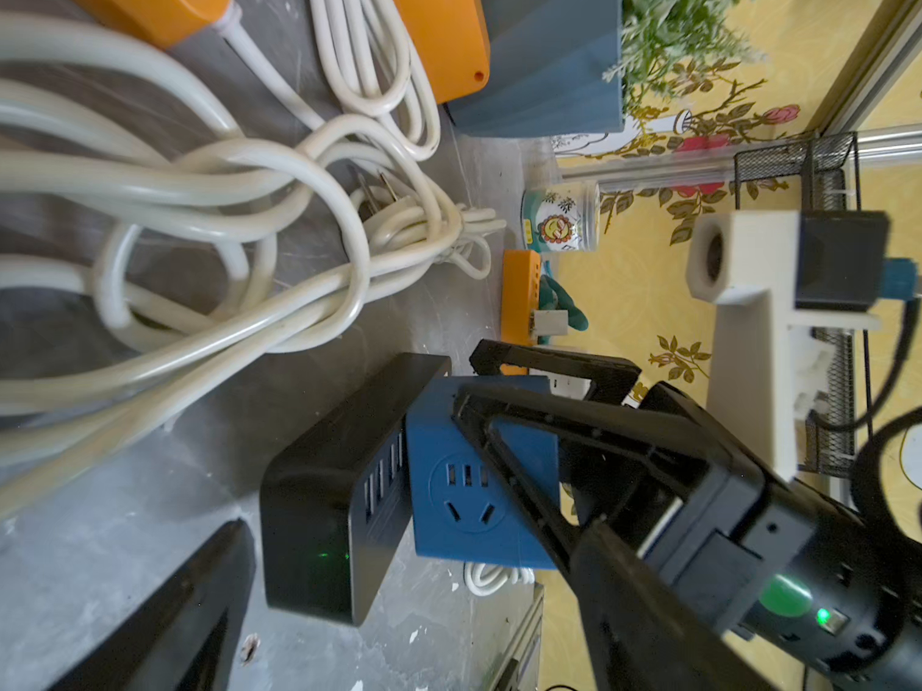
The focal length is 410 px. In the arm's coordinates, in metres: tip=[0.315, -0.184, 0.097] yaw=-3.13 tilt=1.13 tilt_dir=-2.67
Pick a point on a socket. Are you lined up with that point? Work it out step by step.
Socket: pixel (319, 517)
Where the gripper would land, going straight down: (171, 467)
Offset right in the image ≈ 0.013 m
Offset up in the image ≈ -0.009 m
Image right, in the arm's axes = (cos(yaw), sin(yaw)) = (cos(-3.13), sin(-3.13)) = (-1.000, -0.012)
Image up, in the arm's axes = (-sin(yaw), cos(yaw)) = (0.012, -1.000)
Move = offset right * image right + offset up * image up = 0.013 * (-1.000, -0.012) + (-0.009) * (0.012, -1.000) = (-0.013, 0.009) m
New position = tip + move = (0.315, -0.184) + (-0.013, 0.009) = (0.302, -0.175) m
Distance to move = sqrt((-0.013)^2 + 0.009^2) = 0.016 m
Lined up (within 0.02 m)? 0.016 < 0.02, so yes
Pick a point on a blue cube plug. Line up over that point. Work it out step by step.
Blue cube plug: pixel (478, 485)
Where the gripper would land, going straight down: (171, 467)
Offset right in the image ≈ 0.060 m
Offset up in the image ≈ -0.012 m
Image right, in the arm's axes = (cos(yaw), sin(yaw)) = (cos(-3.13), sin(-3.13)) = (-1.000, -0.012)
Image up, in the arm's axes = (-sin(yaw), cos(yaw)) = (0.012, -1.000)
Move = offset right * image right + offset up * image up = 0.060 * (-1.000, -0.012) + (-0.012) * (0.012, -1.000) = (-0.060, 0.011) m
New position = tip + move = (0.315, -0.184) + (-0.060, 0.011) = (0.255, -0.173) m
Distance to move = sqrt((-0.060)^2 + 0.011^2) = 0.061 m
Already lined up (within 0.02 m)? 0.061 >= 0.02, so no
